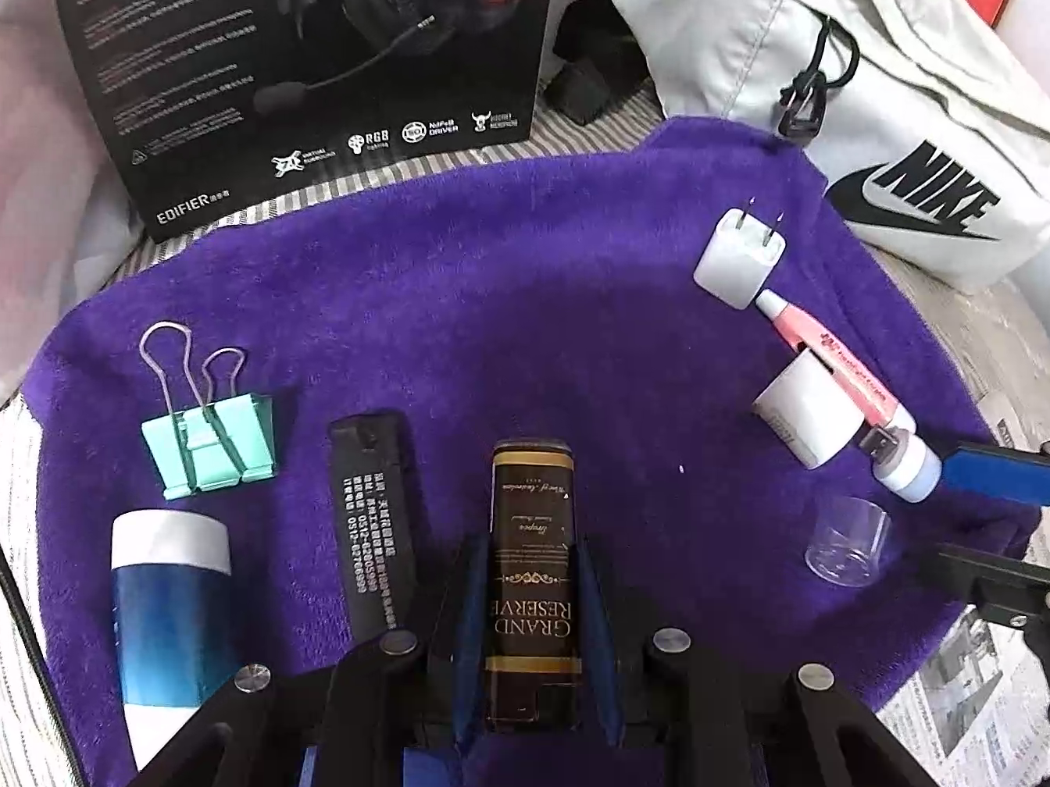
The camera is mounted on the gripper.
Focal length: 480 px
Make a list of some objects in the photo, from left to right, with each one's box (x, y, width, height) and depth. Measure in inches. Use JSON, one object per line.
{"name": "teal binder clip", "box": [139, 321, 138, 179], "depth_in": 4.6}
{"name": "white power adapter", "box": [694, 208, 91, 102], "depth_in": 6.3}
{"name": "white cylindrical container", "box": [753, 349, 111, 120], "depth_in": 5.3}
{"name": "pink tube", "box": [755, 289, 161, 144], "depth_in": 6.1}
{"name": "clear plastic cup", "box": [805, 497, 85, 90], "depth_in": 4.6}

